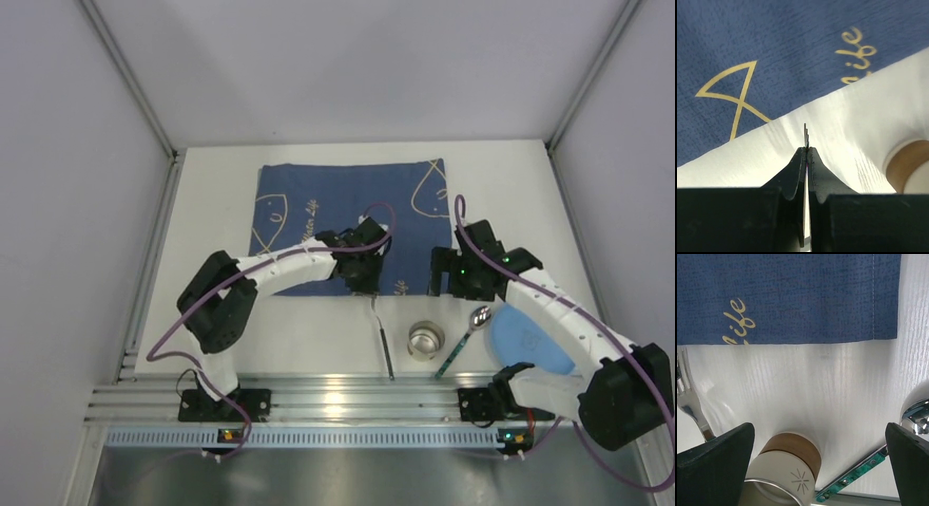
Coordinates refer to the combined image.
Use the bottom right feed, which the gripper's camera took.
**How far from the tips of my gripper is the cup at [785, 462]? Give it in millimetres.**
Approximately 82 millimetres

